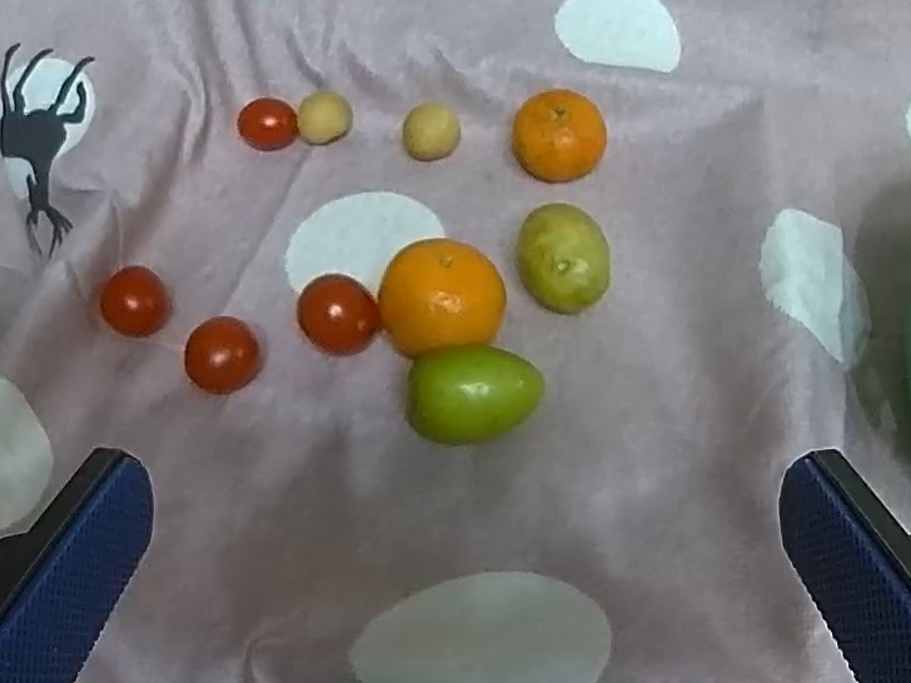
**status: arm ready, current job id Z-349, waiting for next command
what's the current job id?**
the current job id is Z-349.

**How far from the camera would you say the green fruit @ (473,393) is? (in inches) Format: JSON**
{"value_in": 9.7}

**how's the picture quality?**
fairly dim and a bit soft, but clear enough

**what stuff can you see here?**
small red, yellowish, orange and green fruits, a spotted cloth, blue gripper fingers

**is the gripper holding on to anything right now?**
no, its jaws are open and there's nothing between the tips.

